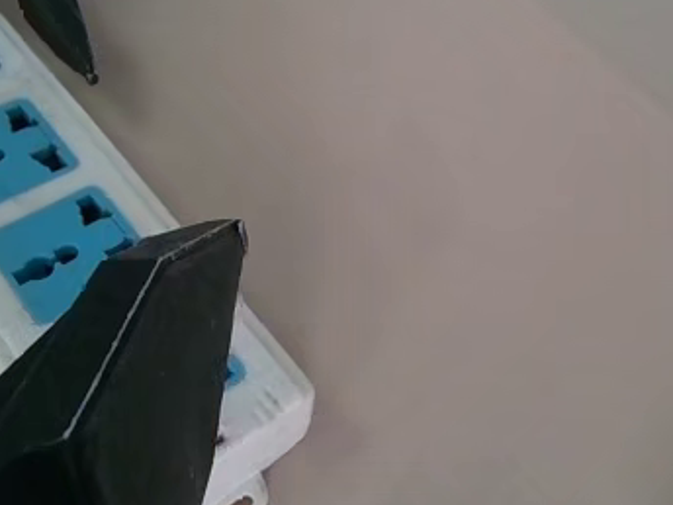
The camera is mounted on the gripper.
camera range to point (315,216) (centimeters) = 28.0
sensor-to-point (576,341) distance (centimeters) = 26.8
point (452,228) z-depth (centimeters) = 28.7
